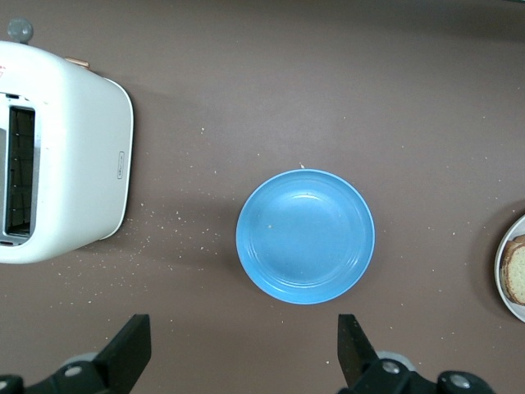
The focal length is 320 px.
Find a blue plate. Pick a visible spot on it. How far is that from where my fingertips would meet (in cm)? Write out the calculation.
Where the fingertips would meet: at (245, 320), depth ≈ 16.4 cm
Blue plate: at (307, 234), depth ≈ 47.5 cm
Ahead = object depth − fingertip depth = 47.5 − 16.4 = 31.1 cm
Right of the fingertips ≈ 7.3 cm
Down from the fingertips ≈ -1.2 cm
Straight-line distance = √(ahead² + right² + down²) = √(31.1² + 7.3² + (-1.2)²) = 32.0 cm
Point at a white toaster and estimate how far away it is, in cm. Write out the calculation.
Pixel: (66, 116)
Edge pixels: (66, 60), (66, 252)
Size in the image = 252 − 60 = 192 px
True size ≈ 20.5 cm
Distance from the camera = focal length × true size / size in the image = 320 × 20.5 / 192 = 34.2 cm
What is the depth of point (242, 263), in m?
0.462
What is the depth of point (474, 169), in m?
0.470
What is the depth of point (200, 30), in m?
0.449
